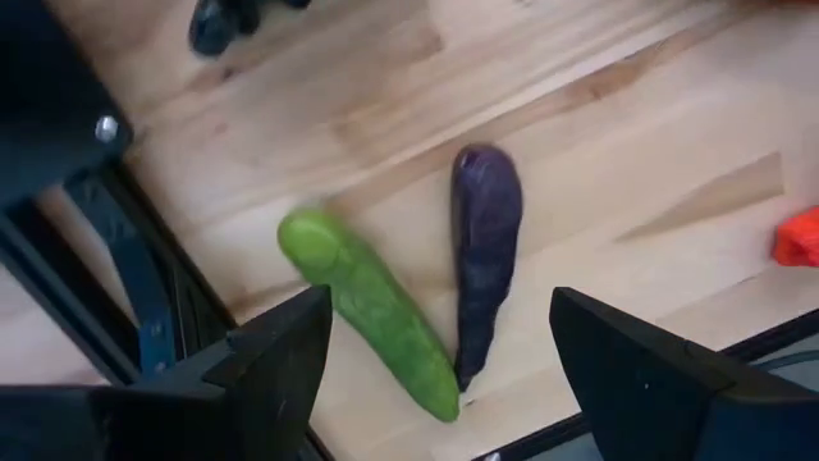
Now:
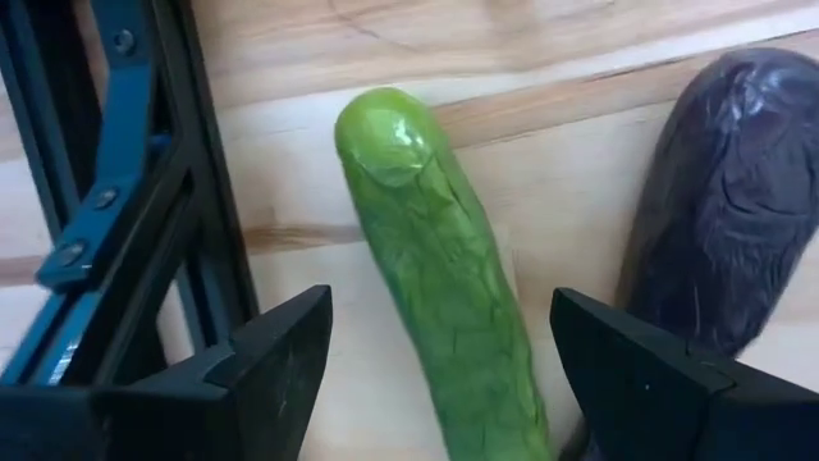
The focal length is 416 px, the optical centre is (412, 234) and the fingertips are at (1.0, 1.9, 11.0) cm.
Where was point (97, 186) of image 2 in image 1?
[145, 324]
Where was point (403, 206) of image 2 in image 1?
[334, 275]
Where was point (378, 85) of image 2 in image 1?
[289, 198]
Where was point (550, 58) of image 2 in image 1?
[382, 156]
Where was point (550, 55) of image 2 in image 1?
[381, 155]
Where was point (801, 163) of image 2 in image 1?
[503, 200]
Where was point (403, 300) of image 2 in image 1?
[350, 319]
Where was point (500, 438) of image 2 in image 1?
[419, 362]
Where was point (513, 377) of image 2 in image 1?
[416, 332]
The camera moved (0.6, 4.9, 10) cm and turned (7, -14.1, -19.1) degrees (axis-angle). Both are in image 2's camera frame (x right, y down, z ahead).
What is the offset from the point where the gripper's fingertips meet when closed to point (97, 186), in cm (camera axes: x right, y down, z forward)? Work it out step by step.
Match in image 1: (145, 324)
Lens distortion: small
With the camera's turn undone = (145, 324) rotated by (-7, 14.1, 19.1) degrees = (247, 295)
Parallax in x = 247 - 97 = 150 px
Pixels from centre = 247 - 412 = -165 px
Depth = (focal length * move right - pixels from centre * move ahead) / parallax = (416 * 0.6 - (-165) * 10) / 150 = (249.6 - (-1650)) / 150 = 1899.6 / 150 = 12.7 cm
Right of the camera = (x - centre x) * depth / focal length = (97 - 412) * 12.7 / 416 = -9.6 cm
Down from the camera = (y - centre y) * depth / focal length = (186 - 234) * 12.7 / 416 = -1.5 cm
Offset = (right, down, depth) - fingertips = (-9.6, -1.5, 12.7) - (1.0, 1.9, 11.0) = (-10.6, -3.4, 1.7) cm
Between the fingers? no
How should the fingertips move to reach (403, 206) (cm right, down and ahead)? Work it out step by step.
Match in image 1: (334, 275)
Lens distortion: small
With the camera's turn undone = (334, 275) rotated by (-7, 14.1, 19.1) degrees = (418, 314)
Parallax in y = 314 - 206 = 108 px
Pixels from centre = 314 - 234 = 80 px
Depth = (focal length * move down - pixels from centre * move ahead) / parallax = (416 * 4.9 - 80 * 10) / 108 = (2038.4 - 800) / 108 = 1238.4 / 108 = 11.5 cm
Right of the camera = (x - centre x) * depth / focal length = (403 - 412) * 11.5 / 416 = -0.2 cm
Down from the camera = (y - centre y) * depth / focal length = (206 - 234) * 11.5 / 416 = -0.8 cm
Offset = (right, down, depth) - fingertips = (-0.2, -0.8, 11.5) - (1.0, 1.9, 11.0) = (-1.2, -2.7, 0.5) cm
Between the fingers? no
